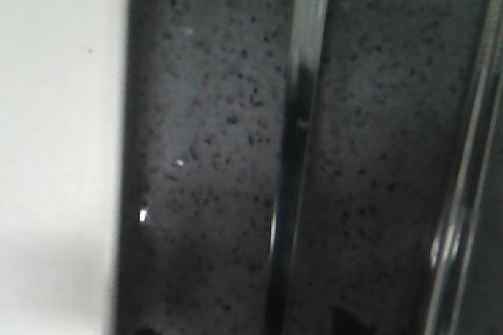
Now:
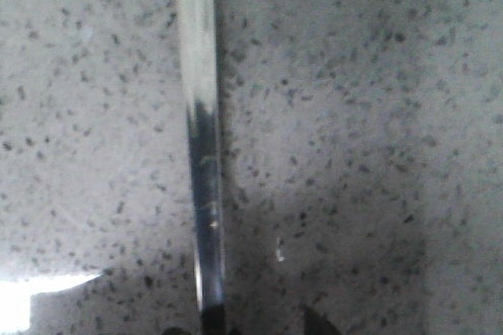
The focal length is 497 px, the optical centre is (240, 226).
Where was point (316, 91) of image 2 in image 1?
out of view
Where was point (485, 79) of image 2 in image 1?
out of view
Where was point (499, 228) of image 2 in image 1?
out of view
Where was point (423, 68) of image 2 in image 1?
out of view
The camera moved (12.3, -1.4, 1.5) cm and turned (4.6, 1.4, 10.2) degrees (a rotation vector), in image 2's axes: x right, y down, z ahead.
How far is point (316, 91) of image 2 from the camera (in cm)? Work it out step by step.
Same point in image 1: out of view, so can't triangulate
Estimated depth ≈ 12.7 cm
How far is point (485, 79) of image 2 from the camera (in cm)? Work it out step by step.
Same point in image 1: out of view, so can't triangulate
Estimated depth ≈ 13.0 cm
